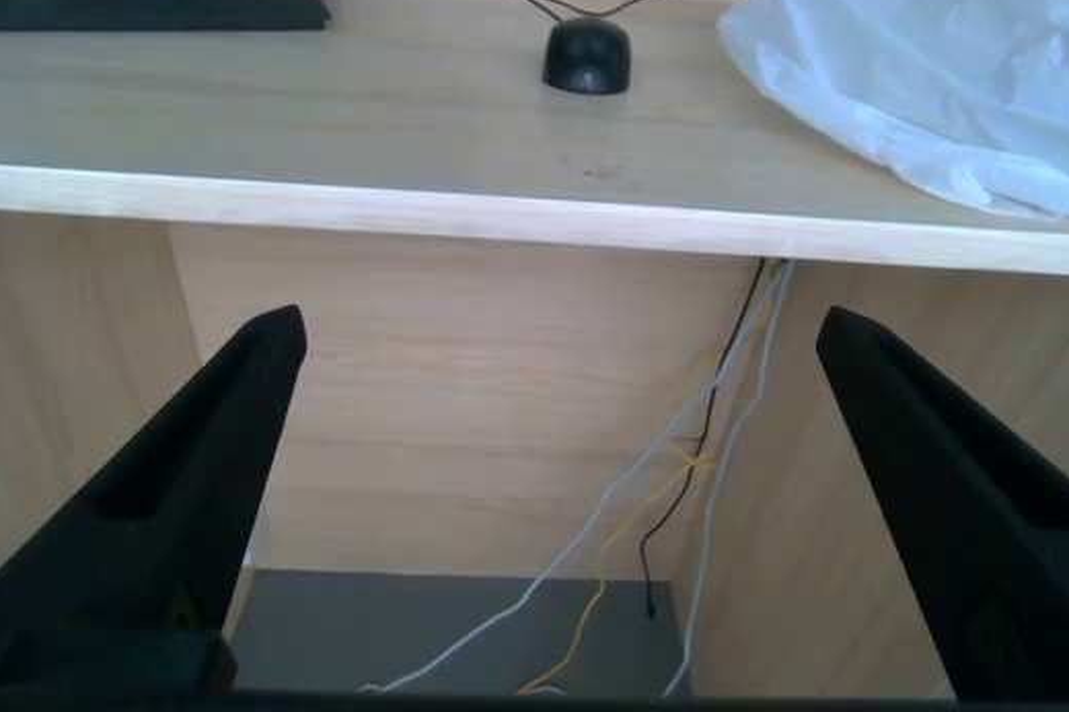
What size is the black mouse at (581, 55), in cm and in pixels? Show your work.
True size ≈ 4.9 cm
Opposite edges: (545, 55), (630, 55)
Size in pixels = 630 - 545 = 85 px
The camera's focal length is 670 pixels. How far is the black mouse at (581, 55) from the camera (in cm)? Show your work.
Depth = focal length × true size / size in pixels = 670 × 4.9 / 85 = 38.6 cm
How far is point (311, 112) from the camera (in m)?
0.32
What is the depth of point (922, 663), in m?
0.56
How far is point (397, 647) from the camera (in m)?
1.09
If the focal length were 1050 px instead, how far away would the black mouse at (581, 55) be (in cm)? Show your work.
Depth = focal length × true size / size in pixels = 1050 × 4.9 / 85 = 60.5 cm
